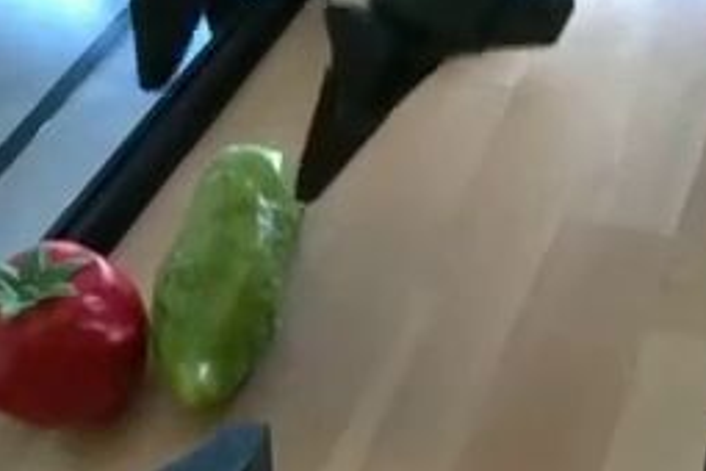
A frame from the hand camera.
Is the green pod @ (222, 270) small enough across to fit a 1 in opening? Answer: No.
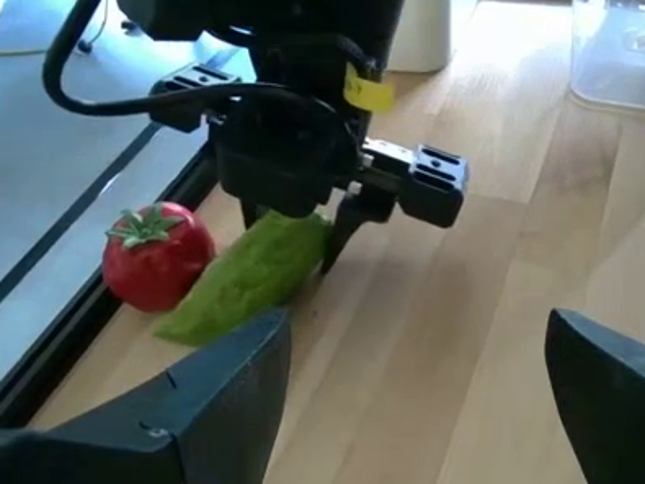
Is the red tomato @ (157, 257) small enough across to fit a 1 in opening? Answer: No.
